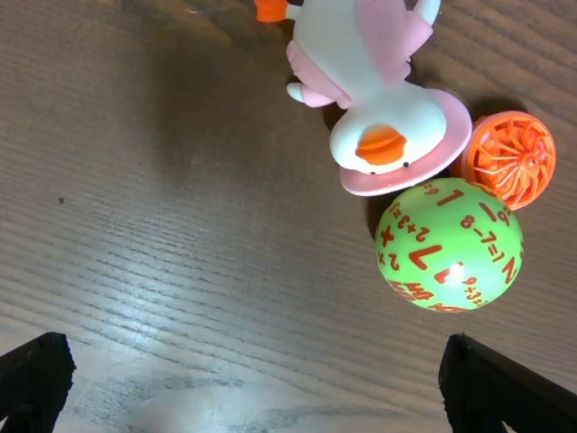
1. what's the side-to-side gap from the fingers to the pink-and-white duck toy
7 cm right
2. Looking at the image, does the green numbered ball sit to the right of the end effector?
yes
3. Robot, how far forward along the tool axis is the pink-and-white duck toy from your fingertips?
10 cm
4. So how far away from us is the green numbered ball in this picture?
17 cm
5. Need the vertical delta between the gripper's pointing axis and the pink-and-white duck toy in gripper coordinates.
3 cm up
